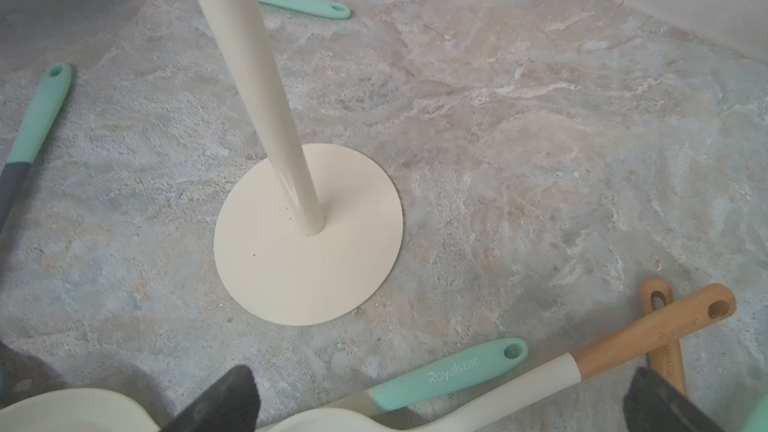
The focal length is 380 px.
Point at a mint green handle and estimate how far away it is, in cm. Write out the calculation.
Location: (53, 87)
Edge pixels: (18, 162), (64, 62)
Size in pixels = √((64 - 18)² + (162 - 62)²) = 110 px
Physical size ≈ 9.9 cm
Depth = focal length · physical size / size in pixels = 380 · 9.9 / 110 = 34.2 cm
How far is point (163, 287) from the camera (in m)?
0.270
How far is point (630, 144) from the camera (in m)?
0.372
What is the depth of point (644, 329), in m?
0.258
